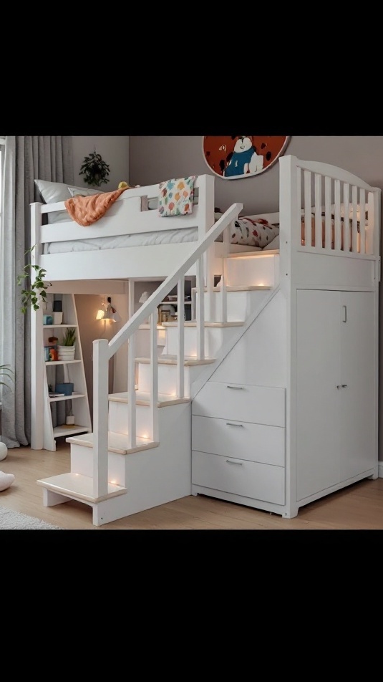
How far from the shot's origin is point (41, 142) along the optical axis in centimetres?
496

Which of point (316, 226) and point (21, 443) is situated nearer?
point (316, 226)

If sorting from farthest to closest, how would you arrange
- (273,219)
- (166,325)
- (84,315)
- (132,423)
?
1. (84,315)
2. (273,219)
3. (166,325)
4. (132,423)

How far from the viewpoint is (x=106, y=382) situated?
3051 millimetres

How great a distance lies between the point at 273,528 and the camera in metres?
3.12

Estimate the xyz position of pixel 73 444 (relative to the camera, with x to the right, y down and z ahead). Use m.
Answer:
(-0.63, 0.56, 3.45)

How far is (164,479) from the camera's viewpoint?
3.45 metres

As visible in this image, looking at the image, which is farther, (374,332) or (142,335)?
(142,335)

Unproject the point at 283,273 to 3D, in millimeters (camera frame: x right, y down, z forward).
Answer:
(474, -350, 3311)

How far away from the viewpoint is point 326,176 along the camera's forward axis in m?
3.52

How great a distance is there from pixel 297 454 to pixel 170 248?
137 cm

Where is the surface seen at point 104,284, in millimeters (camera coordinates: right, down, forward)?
(-702, -455, 5188)

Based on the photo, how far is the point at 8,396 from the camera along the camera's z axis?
481 centimetres

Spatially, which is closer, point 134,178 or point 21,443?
point 21,443

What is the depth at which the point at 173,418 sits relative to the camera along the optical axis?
11.5 feet

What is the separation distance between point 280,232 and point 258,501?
1417 millimetres

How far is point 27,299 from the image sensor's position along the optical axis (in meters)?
4.75

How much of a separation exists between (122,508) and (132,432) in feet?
1.25

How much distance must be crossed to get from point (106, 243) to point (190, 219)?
0.72 m

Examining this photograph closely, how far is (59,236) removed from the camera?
4.53 meters

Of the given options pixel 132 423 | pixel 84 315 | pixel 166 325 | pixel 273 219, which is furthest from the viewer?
pixel 84 315

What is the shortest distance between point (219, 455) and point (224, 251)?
117cm

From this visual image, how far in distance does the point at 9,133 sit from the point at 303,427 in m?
3.07
